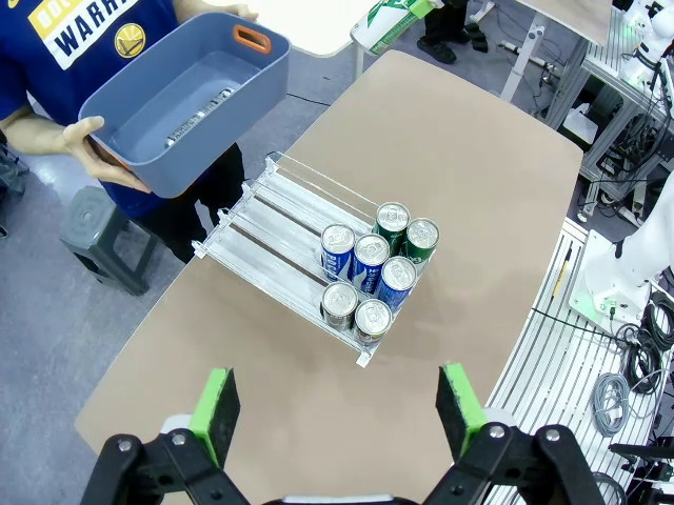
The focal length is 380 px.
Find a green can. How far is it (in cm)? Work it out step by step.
Location: (392, 215)
Endpoints: (375, 224), (405, 232)
Size in the image = sqrt((405 - 375)^2 + (232 - 224)^2) = 31 px
Real size ≈ 4.6 cm
Distance from the camera = focal length * real size / size in the image = 380 * 4.6 / 31 = 56.4 cm
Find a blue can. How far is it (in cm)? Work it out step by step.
Location: (371, 249)
Endpoints: (353, 260), (382, 265)
Size in the image = sqrt((382 - 353)^2 + (265 - 260)^2) = 29 px
Real size ≈ 4.4 cm
Distance from the camera = focal length * real size / size in the image = 380 * 4.4 / 29 = 57.7 cm
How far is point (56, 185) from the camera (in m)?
1.80
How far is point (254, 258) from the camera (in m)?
0.69
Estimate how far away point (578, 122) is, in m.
1.70
